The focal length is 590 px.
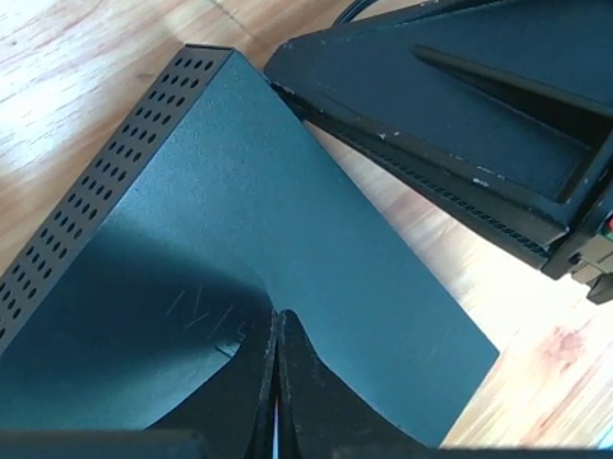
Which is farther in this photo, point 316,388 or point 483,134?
point 483,134

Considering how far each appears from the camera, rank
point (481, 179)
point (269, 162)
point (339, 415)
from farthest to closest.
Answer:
point (269, 162)
point (481, 179)
point (339, 415)

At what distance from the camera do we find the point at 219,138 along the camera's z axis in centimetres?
12.6

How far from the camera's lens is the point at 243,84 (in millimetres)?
126

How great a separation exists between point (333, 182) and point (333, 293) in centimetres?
3.1

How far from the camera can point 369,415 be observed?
83 mm

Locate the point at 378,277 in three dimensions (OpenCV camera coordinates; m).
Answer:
(0.020, 0.014, 0.170)

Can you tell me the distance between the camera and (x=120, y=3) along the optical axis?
0.428 feet

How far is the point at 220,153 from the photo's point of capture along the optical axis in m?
0.13

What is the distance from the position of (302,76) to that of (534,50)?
0.05 m

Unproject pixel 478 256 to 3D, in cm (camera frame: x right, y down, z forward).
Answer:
(6.9, 1.1, 24.2)

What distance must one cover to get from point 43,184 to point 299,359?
0.07 m

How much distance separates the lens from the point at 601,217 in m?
0.10

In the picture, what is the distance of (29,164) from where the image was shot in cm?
12.8

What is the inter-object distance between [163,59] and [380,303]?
9.0cm

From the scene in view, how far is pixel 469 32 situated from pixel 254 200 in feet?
0.20

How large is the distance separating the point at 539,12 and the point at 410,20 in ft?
0.09

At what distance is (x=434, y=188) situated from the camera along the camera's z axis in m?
0.14

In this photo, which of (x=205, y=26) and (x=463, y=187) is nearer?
(x=463, y=187)

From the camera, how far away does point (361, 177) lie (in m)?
0.19

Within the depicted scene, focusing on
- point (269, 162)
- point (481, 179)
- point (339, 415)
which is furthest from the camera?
point (269, 162)

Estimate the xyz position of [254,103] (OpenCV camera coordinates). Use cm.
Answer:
(-1.2, -2.7, 12.9)

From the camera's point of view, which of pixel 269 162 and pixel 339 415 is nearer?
pixel 339 415
